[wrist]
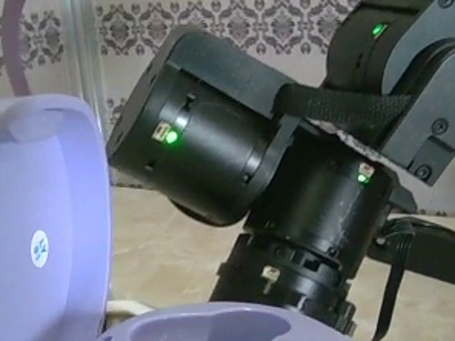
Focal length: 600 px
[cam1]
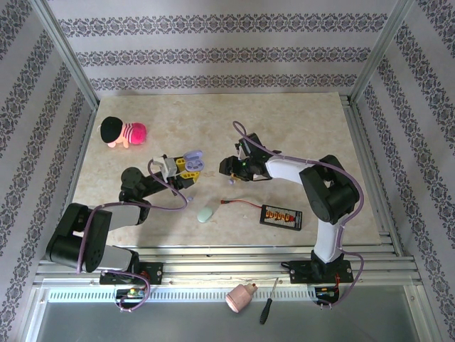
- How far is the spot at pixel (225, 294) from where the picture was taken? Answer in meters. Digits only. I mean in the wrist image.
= 0.262
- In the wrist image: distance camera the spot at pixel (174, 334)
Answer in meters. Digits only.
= 0.089
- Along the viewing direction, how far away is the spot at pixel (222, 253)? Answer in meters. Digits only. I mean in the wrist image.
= 0.630
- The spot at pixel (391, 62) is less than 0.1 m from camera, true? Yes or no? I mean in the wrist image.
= No.
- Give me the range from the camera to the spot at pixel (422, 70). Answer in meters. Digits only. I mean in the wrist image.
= 0.231
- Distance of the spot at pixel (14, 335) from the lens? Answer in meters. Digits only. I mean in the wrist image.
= 0.077
